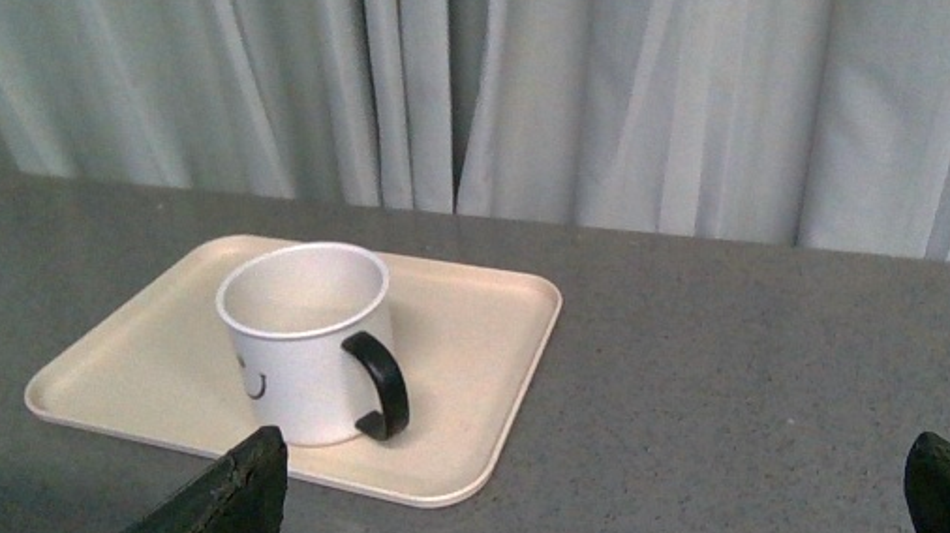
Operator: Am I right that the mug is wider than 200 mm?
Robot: no
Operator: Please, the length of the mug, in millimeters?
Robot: The estimated length of the mug is 123 mm.
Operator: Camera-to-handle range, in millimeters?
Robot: The handle has a depth from the camera of 430 mm.
